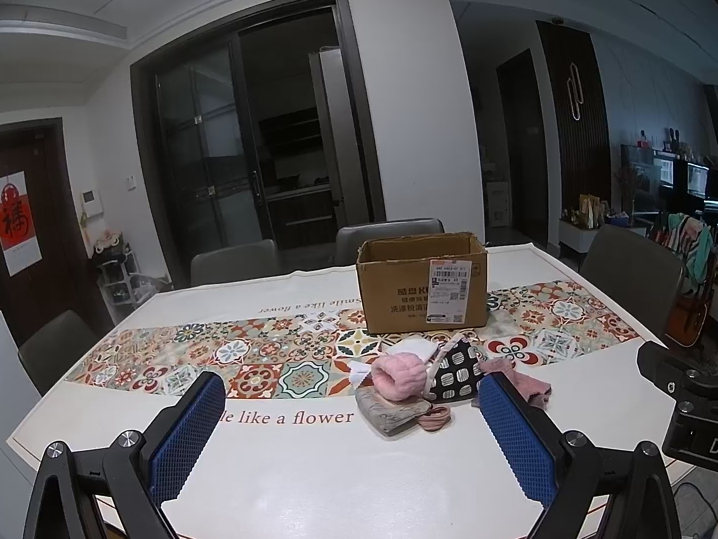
> Which would need a smaller patch of clear table to be put down, the fluffy pink cloth @ (401,374) or the cardboard box @ (401,272)?
1. the fluffy pink cloth
2. the cardboard box
1
> If the camera can't move and both are equally far away, which of the cardboard box @ (401,272) or the fluffy pink cloth @ (401,374) would need a more telephoto setting to fill the picture?
1. the cardboard box
2. the fluffy pink cloth
2
